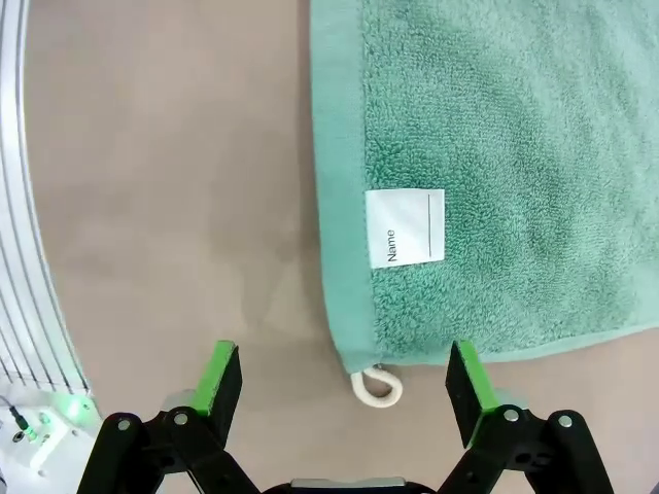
Q: Could you tell me the width of the small white label at (406,227)? No need to be exact.
A: 3 cm wide.
Q: What's the depth to the small white label at (406,227)? No need to be exact.
A: I'd estimate 15 cm.
